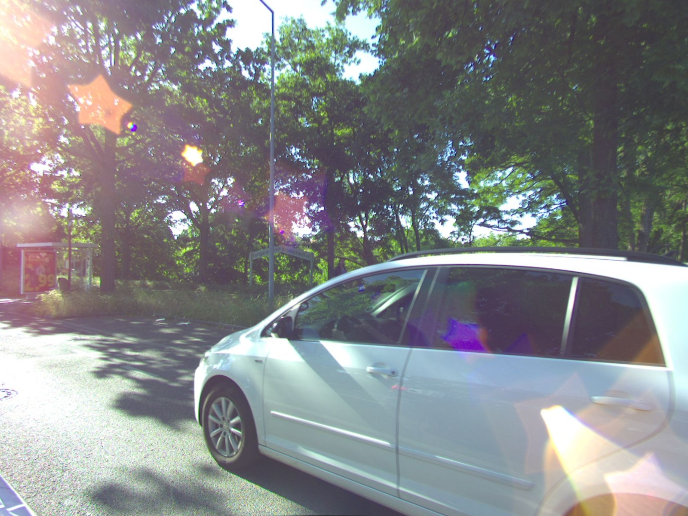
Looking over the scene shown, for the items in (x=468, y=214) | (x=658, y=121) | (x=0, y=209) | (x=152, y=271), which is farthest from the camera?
(x=152, y=271)

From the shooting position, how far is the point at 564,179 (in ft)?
71.5

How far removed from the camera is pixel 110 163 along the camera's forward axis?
14308 mm

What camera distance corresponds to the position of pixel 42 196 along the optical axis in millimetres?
22766

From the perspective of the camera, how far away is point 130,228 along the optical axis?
31.3 meters

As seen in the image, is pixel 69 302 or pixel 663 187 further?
pixel 69 302

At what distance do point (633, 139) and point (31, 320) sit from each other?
14.9 meters

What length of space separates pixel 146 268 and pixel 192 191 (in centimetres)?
1239

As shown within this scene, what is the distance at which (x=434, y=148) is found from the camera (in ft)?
15.7

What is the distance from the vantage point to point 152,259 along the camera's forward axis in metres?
32.1

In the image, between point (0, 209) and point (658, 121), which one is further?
point (0, 209)

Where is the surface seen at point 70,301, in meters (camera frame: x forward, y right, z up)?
(12.85, -8.46, -1.29)

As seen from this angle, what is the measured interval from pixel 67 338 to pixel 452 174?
10.1 metres

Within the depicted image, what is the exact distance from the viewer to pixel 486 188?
26.1 meters

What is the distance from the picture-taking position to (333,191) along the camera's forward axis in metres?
14.8

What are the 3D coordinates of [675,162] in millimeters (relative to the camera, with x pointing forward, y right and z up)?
(6820, 5051, 1414)

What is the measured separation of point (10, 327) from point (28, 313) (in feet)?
10.3

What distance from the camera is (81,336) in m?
9.63

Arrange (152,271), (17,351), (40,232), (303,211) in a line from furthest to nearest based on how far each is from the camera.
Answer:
(40,232), (152,271), (303,211), (17,351)

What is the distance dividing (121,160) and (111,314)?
7.51 m

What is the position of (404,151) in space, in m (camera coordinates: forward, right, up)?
(5.54, 0.78, 1.33)

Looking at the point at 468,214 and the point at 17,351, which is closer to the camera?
the point at 17,351

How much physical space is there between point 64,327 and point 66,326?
0.12 meters
